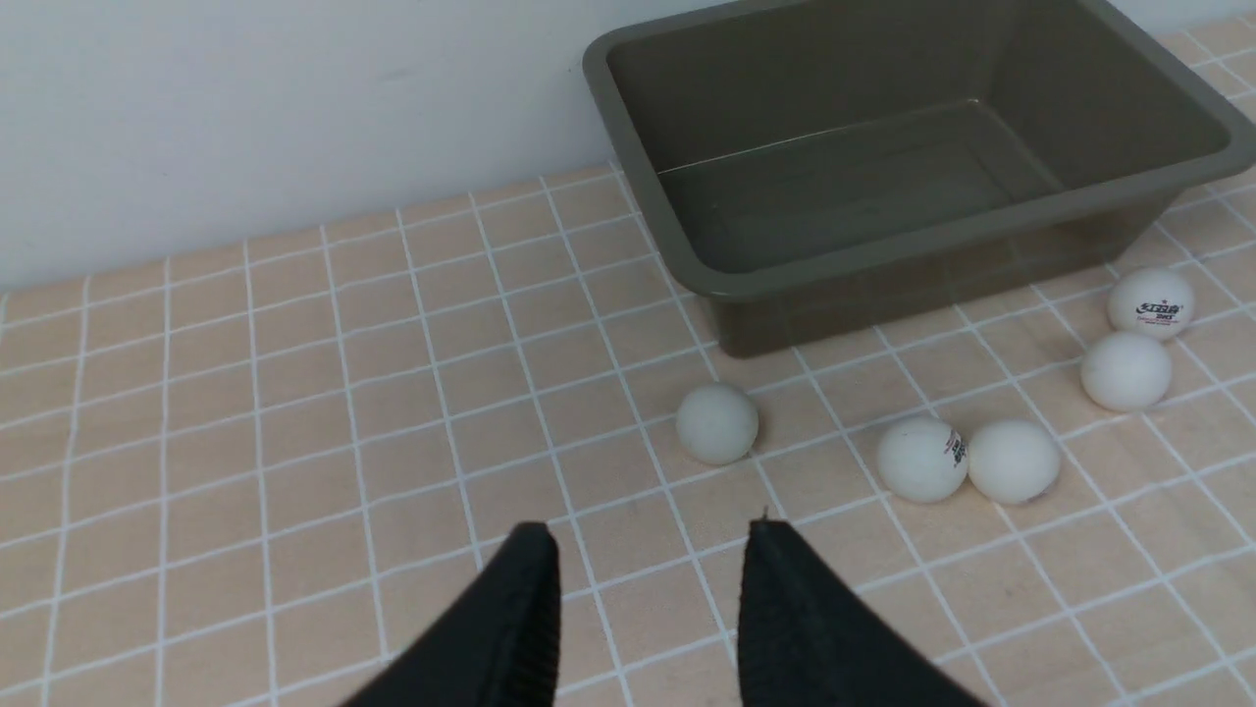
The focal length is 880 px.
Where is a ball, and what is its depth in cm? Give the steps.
Location: (922, 458)
Opposite edges: (922, 416), (922, 502)
Span in pixels = 502 - 416 = 86 px
Real span ≈ 3.9 cm
Distance from the camera = focal length × real span / span in pixels = 880 × 3.9 / 86 = 39.9 cm
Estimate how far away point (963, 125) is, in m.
0.598
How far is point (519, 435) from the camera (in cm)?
45.9
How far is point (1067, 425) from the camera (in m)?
0.447
